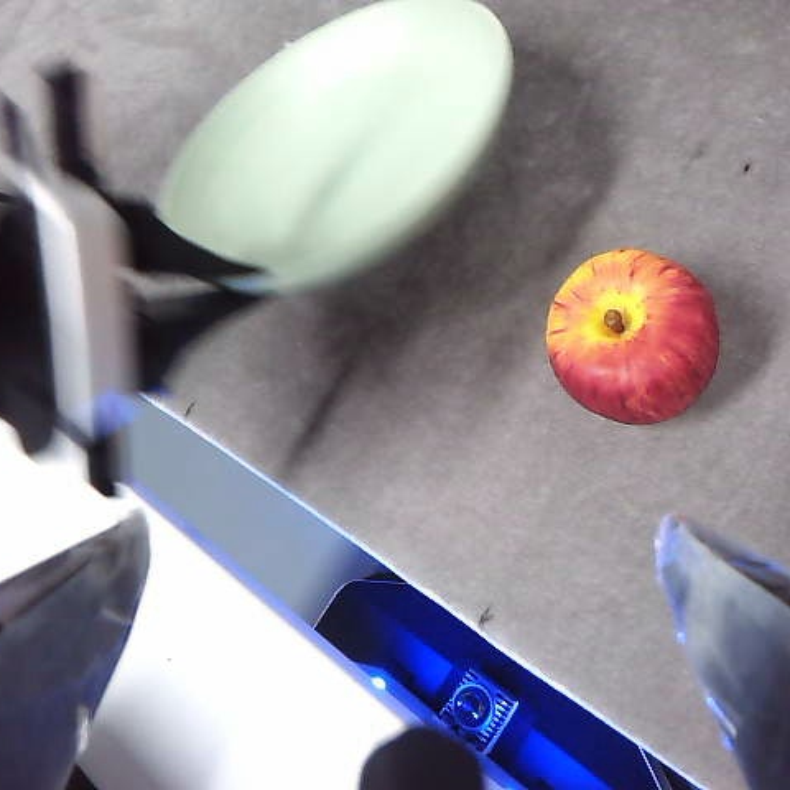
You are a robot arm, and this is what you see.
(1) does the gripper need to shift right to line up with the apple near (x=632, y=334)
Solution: yes
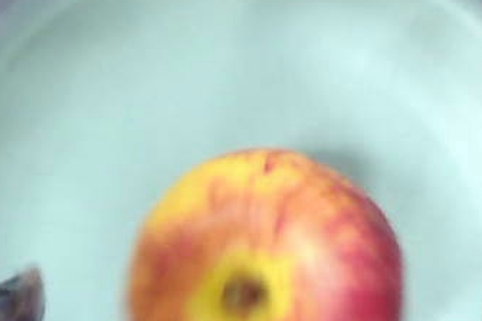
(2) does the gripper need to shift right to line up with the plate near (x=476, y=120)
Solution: yes
